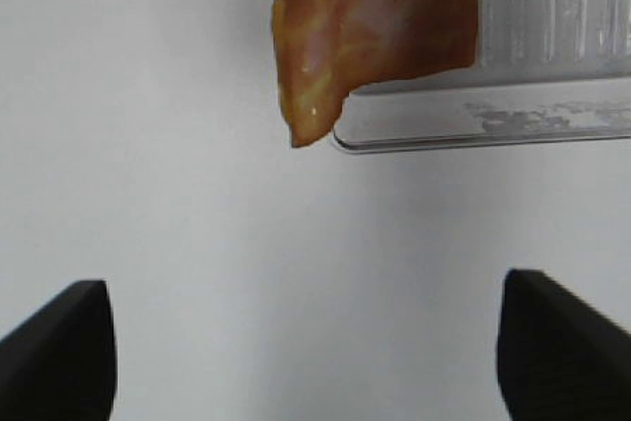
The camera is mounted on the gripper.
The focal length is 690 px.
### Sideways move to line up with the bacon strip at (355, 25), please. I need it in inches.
0.8 inches right

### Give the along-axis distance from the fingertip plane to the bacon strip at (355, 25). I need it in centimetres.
~14.0 centimetres

